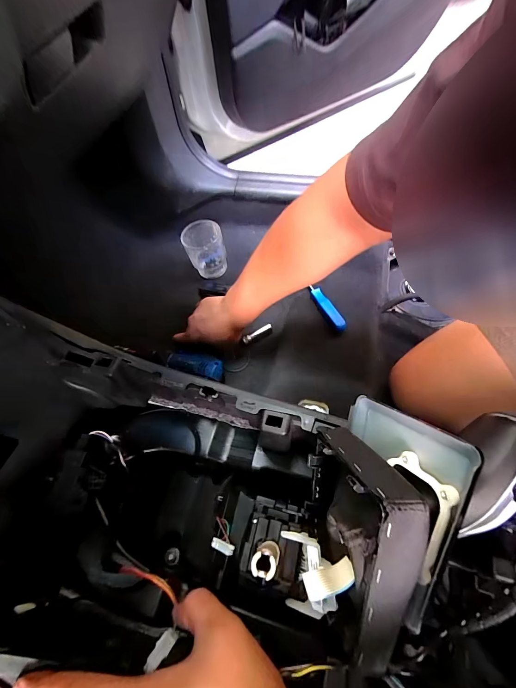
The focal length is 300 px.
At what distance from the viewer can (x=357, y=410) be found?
0.260 meters

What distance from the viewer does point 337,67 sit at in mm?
826

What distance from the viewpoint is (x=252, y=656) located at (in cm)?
18.2

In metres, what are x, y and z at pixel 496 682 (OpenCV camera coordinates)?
(0.172, 0.243, 0.219)

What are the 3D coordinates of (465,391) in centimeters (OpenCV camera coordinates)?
(29.2, 6.7, 42.7)

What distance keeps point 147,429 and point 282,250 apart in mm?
284

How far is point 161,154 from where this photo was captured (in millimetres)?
662

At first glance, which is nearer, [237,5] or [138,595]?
[138,595]

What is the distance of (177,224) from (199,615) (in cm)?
80.1

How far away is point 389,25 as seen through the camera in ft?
2.670

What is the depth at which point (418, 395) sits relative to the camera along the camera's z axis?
467 millimetres

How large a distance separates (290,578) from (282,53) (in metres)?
1.012

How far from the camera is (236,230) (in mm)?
801

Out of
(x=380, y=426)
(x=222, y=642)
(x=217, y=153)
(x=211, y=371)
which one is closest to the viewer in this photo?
(x=222, y=642)

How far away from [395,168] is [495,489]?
252mm

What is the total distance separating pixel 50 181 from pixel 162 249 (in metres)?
0.268

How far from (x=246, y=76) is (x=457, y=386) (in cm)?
82.4

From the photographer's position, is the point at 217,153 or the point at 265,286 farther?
the point at 217,153

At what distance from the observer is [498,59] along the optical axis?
7.24 inches

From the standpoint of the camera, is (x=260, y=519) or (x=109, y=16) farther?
(x=109, y=16)

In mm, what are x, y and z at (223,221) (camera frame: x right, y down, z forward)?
(-91, -320, 796)

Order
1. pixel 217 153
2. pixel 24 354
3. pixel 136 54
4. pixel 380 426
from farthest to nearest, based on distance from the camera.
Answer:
pixel 217 153
pixel 136 54
pixel 24 354
pixel 380 426

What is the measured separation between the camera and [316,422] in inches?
10.93
